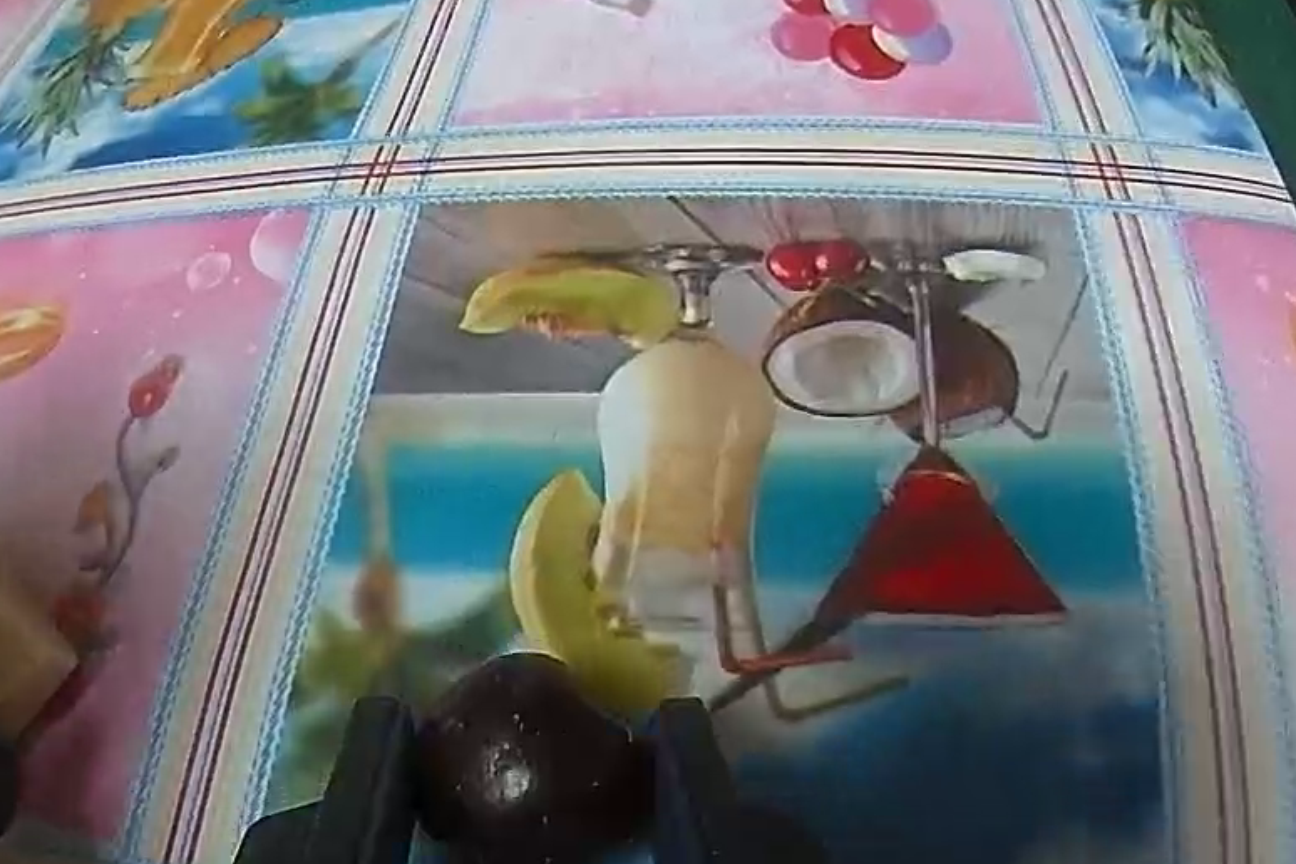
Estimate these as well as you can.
(1) Would a 0.011 metres slot accommodate the dark plum widthwise? Yes or no?
Solution: no
(2) Find the depth of the dark plum. Report lengths in m. Leave out the unit.
Solution: 0.105
